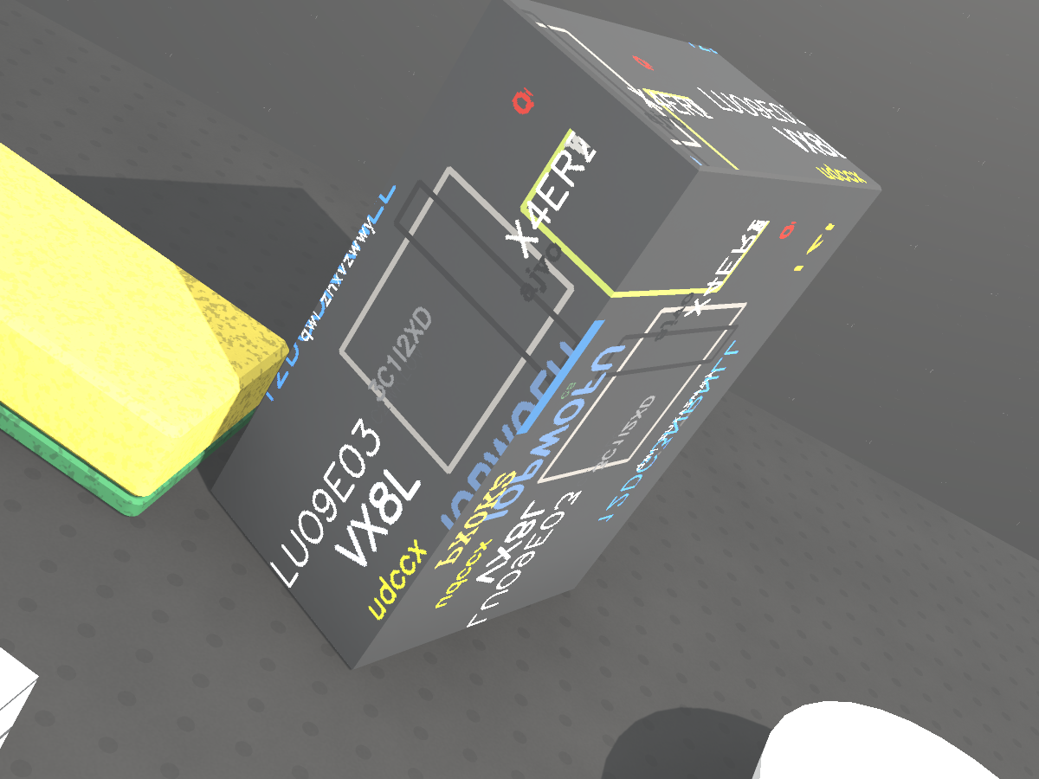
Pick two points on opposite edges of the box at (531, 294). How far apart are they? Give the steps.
Physical span ≈ 17.9 cm
Opposite edges: (297, 599), (718, 54)
Apparent span = √((718 − 297)² + (599 − 54)²) = 689 px
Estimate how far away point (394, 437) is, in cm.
31.6
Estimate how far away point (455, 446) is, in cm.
30.5
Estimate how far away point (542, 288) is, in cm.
28.8
